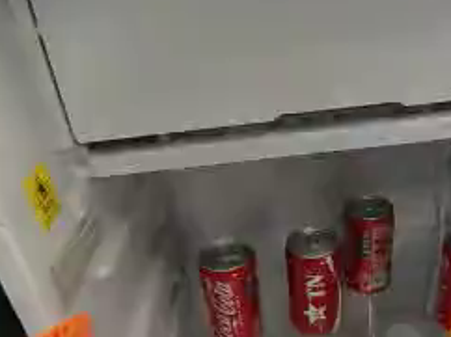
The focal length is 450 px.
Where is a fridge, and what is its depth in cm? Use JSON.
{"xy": [144, 25], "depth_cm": 24.3}
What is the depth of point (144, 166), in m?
0.299
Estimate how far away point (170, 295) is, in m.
0.512
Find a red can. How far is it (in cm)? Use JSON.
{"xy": [310, 252], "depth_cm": 43.1}
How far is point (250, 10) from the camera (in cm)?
24.4
